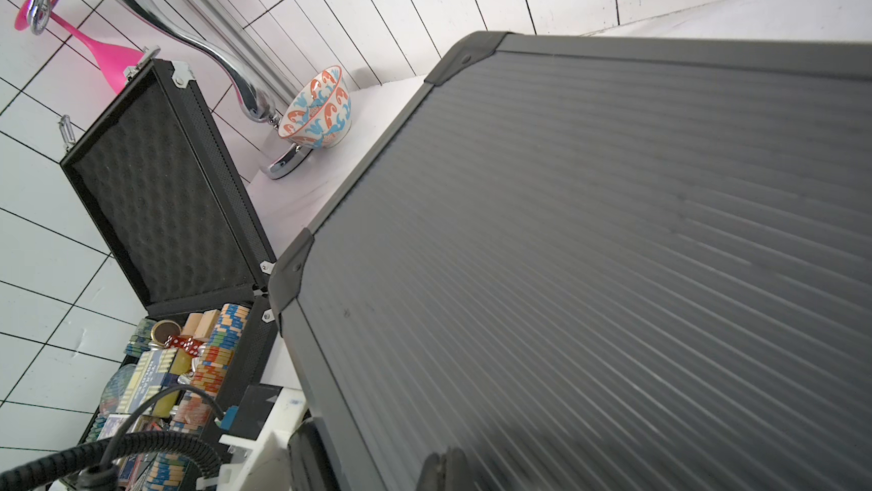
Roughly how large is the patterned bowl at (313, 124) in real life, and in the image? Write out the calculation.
True span ~ 10.3 cm
Edge pixels: (298, 143), (344, 85)
Span in pixels = sqrt((344 - 298)**2 + (143 - 85)**2) = 74 px
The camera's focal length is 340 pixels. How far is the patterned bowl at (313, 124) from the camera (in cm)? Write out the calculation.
Depth = focal length * true span / span in pixels = 340 * 10.3 / 74 = 47.3 cm
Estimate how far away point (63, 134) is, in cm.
48.1
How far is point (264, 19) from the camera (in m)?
0.538
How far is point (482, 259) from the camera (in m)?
0.133
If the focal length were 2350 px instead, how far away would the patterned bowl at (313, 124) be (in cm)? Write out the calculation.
Depth = focal length * true span / span in pixels = 2350 * 10.3 / 74 = 327.1 cm
